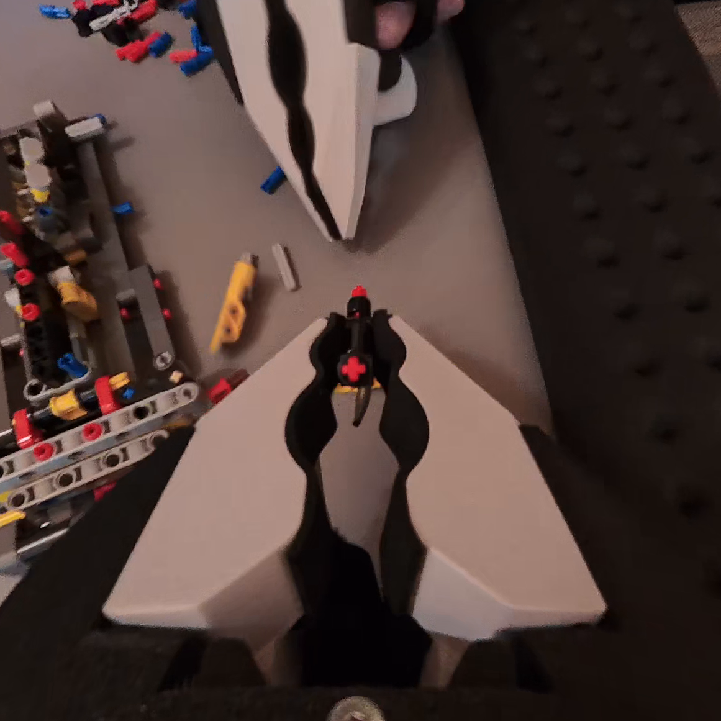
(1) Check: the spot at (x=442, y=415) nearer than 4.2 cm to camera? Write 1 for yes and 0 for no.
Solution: 0
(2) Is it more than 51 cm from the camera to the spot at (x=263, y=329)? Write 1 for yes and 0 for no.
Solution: 0
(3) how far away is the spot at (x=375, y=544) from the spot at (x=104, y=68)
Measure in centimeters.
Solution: Around 29.2 cm.
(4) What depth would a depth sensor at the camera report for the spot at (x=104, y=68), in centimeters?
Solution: Depth: 28.5 cm.
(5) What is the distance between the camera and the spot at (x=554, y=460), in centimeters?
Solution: About 8.8 cm.
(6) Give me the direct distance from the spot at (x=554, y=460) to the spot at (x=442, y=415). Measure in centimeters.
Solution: It comes to 2.2 cm.
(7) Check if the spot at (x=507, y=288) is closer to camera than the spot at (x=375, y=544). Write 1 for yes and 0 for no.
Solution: 0
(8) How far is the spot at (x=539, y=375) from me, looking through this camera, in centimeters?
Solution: The depth is 18.6 cm.
